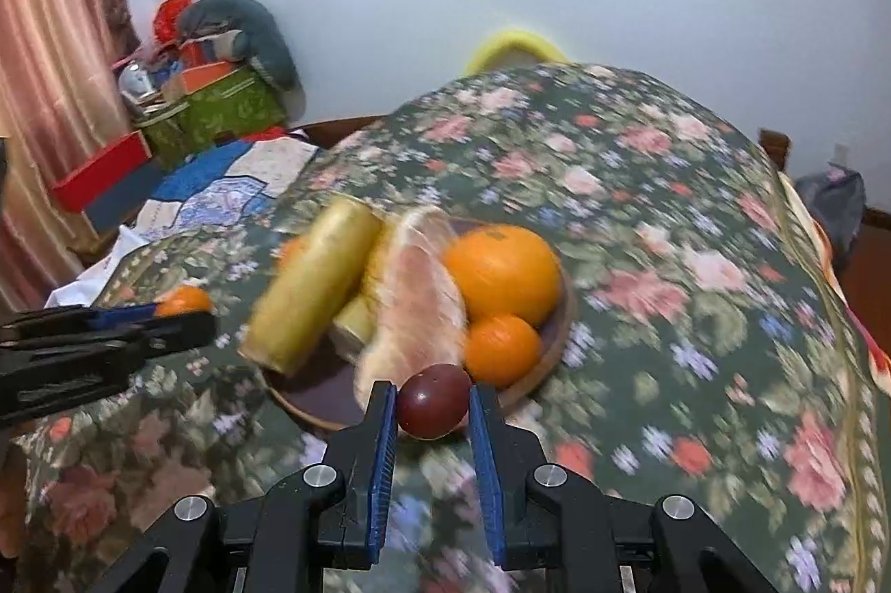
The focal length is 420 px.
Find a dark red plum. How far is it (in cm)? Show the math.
Position in the image: (434, 403)
Edge pixels: (428, 440), (438, 364)
Apparent size = sqrt((438 - 428)^2 + (440 - 364)^2) = 77 px
Real size: about 2.2 cm
Distance from the camera = focal length * real size / apparent size = 420 * 2.2 / 77 = 12.0 cm
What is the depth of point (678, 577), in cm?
4.7
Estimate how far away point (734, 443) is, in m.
0.17
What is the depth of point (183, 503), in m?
0.06
